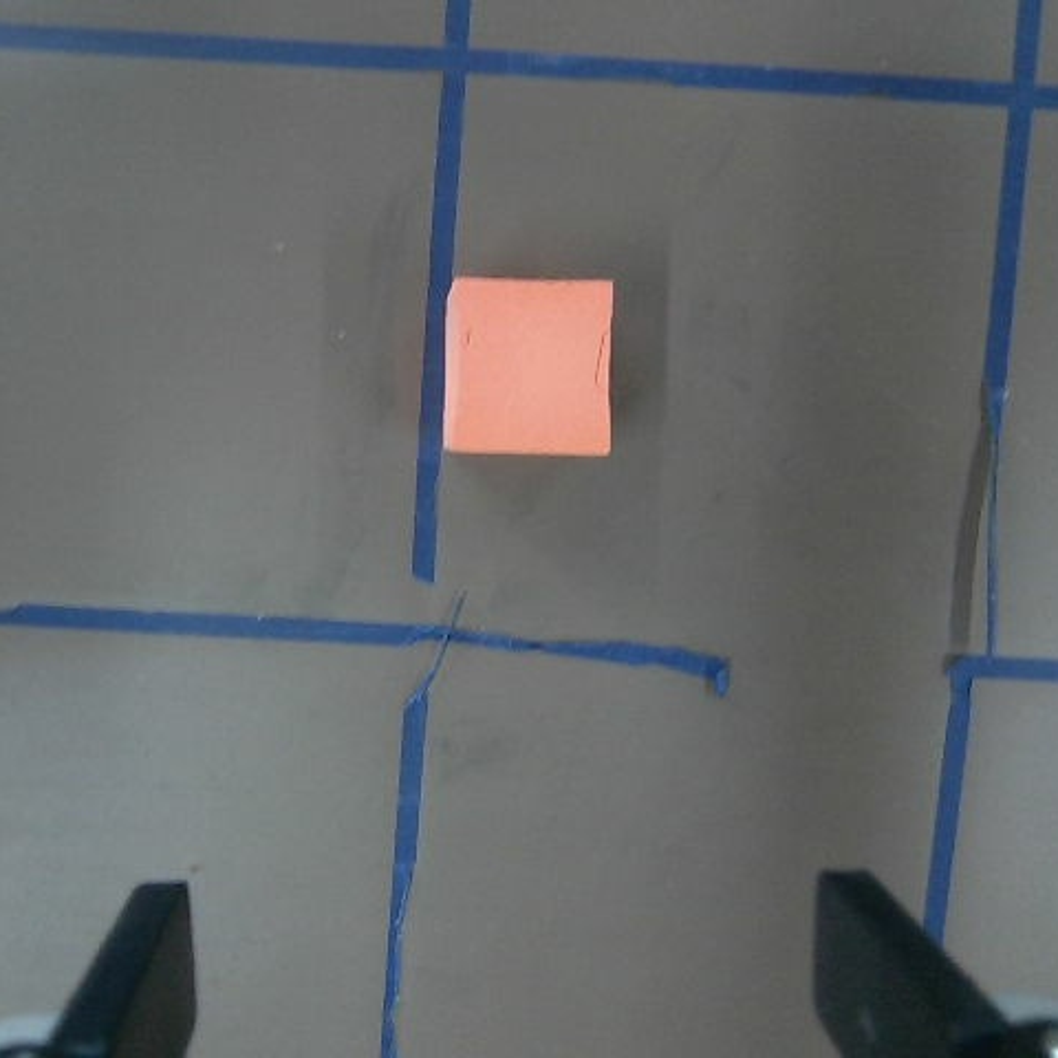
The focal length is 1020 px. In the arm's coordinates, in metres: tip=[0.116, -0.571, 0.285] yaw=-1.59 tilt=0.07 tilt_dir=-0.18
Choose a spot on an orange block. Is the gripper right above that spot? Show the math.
Orange block: pixel (527, 340)
Where the gripper would land: (448, 643)
Gap right in the picture ≈ 0.030 m
Gap up in the picture ≈ 0.120 m
Picture right, in the arm's axes = (cos(yaw), sin(yaw)) = (cos(-1.59), sin(-1.59)) = (-0.019, -1.000)
Picture up, in the arm's axes = (-sin(yaw), cos(yaw)) = (1.000, -0.019)
Move = gap right × picture right + gap up × picture up = 0.030 × (-0.019, -1.000) + 0.120 × (1.000, -0.019) = (0.119, -0.032) m
New position = tip + move = (0.116, -0.571) + (0.119, -0.032) = (0.235, -0.603) m
Distance to move = √(0.119² + (-0.032)²) = 0.123 m
Lined up (within 0.02 m)? 0.123 ≥ 0.02, so no
